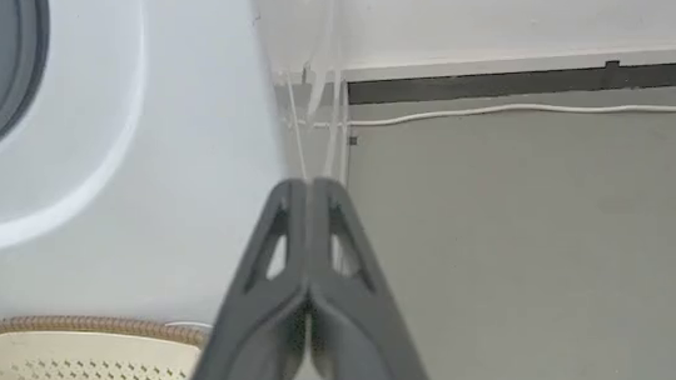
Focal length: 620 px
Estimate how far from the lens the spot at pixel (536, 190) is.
~81.5 cm.
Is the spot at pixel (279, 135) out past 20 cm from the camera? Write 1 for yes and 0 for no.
1
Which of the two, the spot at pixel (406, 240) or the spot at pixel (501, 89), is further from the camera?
The spot at pixel (501, 89).
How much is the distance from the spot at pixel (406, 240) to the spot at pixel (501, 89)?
~31.7 cm.
